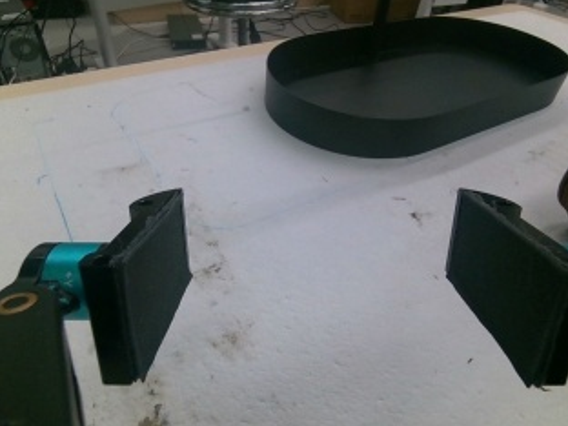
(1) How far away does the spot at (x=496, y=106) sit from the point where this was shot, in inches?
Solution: Maybe 11.5 in.
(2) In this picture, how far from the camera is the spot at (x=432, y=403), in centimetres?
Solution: 14.4 cm or so.
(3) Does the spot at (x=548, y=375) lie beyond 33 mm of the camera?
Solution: Yes.
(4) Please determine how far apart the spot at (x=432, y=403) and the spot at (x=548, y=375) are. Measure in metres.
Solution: About 0.080 m apart.
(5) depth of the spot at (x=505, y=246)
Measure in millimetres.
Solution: It's about 85 mm away.
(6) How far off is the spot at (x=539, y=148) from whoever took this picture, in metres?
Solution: Somewhere near 0.288 m.
